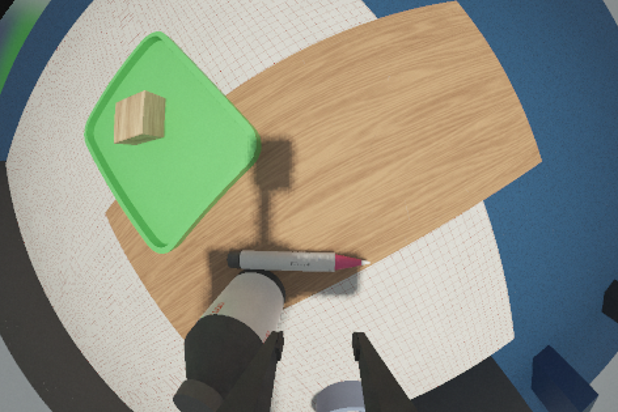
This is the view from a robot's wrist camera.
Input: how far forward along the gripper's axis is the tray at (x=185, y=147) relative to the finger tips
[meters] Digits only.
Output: 0.12
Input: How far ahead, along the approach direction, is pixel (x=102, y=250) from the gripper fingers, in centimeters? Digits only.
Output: 13
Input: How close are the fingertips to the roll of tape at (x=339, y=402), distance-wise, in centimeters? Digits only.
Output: 20
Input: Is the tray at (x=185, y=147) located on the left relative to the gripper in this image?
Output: Yep.
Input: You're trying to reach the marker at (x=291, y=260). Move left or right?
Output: left
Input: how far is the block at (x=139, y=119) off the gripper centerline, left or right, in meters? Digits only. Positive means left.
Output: 0.18
